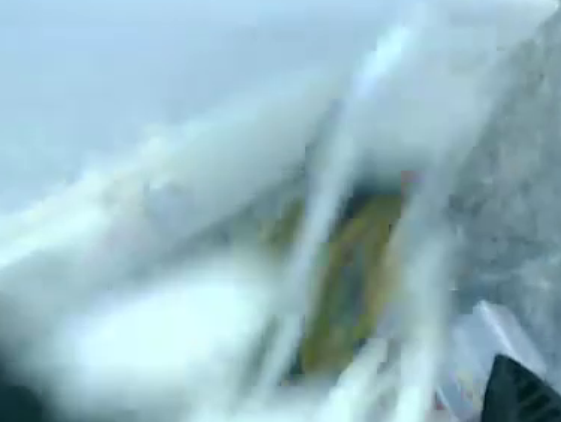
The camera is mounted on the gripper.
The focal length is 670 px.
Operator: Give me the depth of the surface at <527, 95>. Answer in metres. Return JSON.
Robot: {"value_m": 0.140}
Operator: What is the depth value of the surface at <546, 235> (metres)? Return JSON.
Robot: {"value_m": 0.133}
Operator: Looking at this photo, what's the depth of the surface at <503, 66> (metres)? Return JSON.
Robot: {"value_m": 0.144}
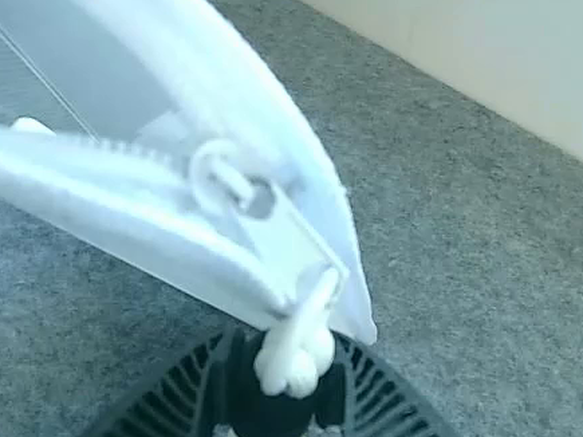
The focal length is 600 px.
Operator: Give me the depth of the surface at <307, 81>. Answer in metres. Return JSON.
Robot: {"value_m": 0.416}
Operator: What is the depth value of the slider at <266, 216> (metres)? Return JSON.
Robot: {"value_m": 0.118}
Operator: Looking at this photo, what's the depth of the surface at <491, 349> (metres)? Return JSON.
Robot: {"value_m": 0.275}
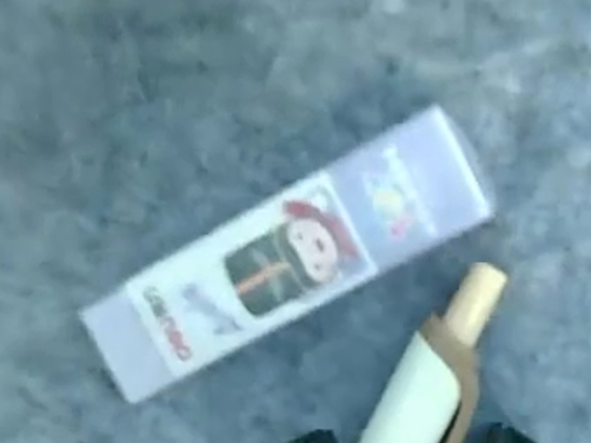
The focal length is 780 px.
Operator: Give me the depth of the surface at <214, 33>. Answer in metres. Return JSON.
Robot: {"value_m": 0.133}
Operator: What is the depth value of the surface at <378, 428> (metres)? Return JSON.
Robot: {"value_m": 0.125}
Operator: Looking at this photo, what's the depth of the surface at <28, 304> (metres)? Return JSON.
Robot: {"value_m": 0.150}
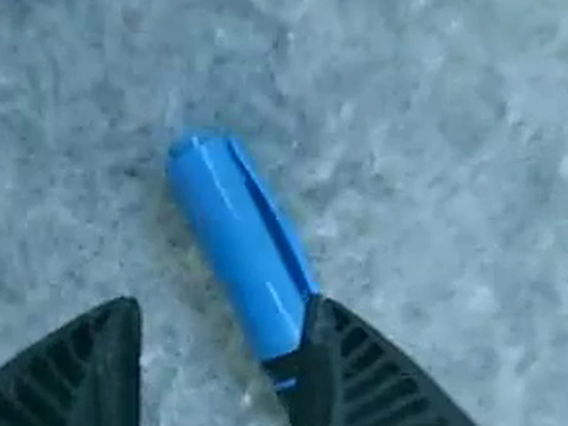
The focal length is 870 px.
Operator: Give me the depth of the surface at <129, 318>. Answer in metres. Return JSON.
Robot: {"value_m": 0.123}
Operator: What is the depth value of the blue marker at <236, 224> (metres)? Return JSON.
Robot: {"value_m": 0.152}
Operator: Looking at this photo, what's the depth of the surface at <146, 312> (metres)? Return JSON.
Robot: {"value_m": 0.159}
